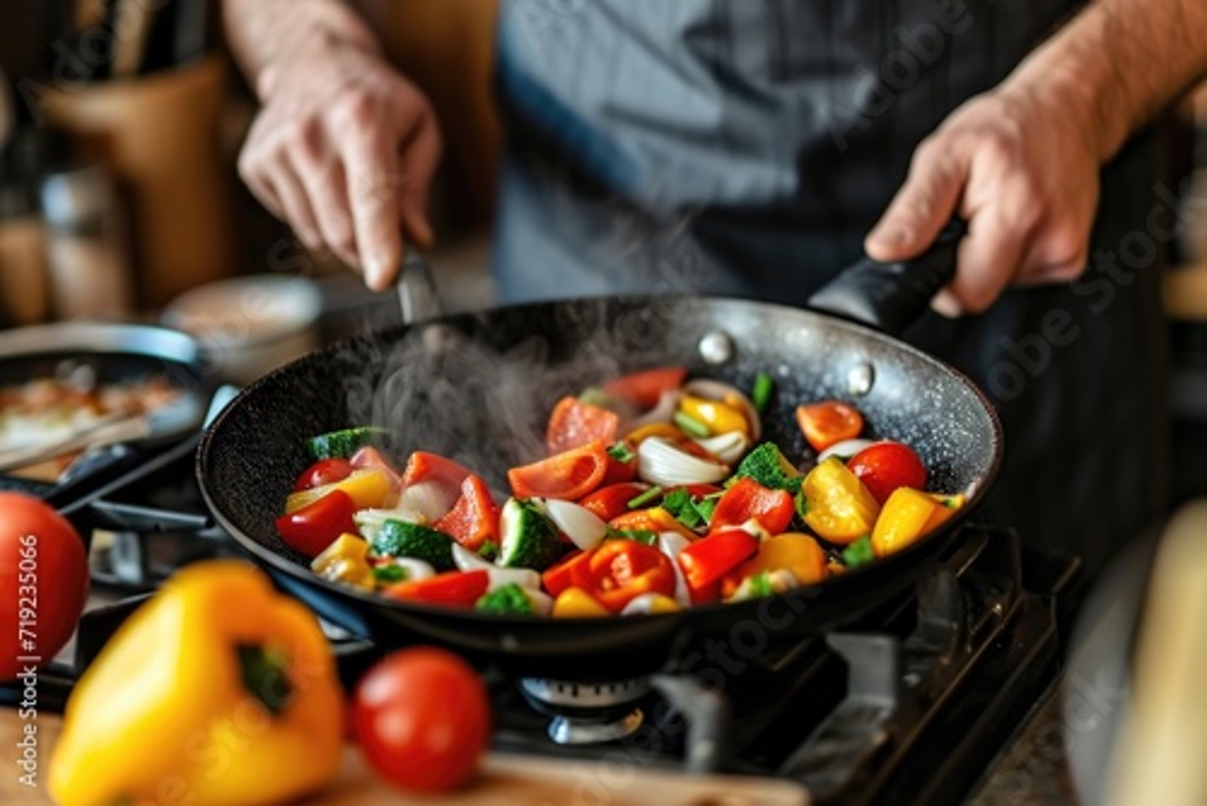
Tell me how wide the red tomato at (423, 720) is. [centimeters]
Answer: 4.3 centimeters wide.
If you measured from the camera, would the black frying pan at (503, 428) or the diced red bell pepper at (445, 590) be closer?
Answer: The diced red bell pepper, I think.
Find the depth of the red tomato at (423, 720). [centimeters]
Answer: 69.6 centimeters from the camera.
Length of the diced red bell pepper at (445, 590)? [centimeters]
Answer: It's about 3.4 centimeters long.
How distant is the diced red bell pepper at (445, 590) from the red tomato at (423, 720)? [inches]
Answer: I get 3.4 inches.
